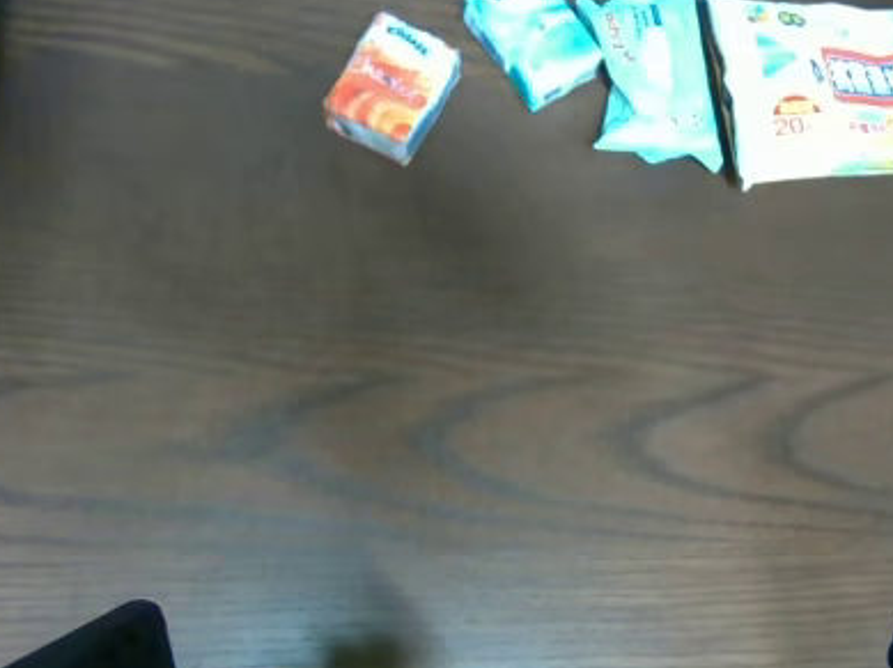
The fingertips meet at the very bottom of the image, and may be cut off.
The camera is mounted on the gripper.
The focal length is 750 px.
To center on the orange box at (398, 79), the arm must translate left.
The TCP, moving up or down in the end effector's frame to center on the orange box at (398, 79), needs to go 4.1 centimeters up.
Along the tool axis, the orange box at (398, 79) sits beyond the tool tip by 37.7 centimeters.
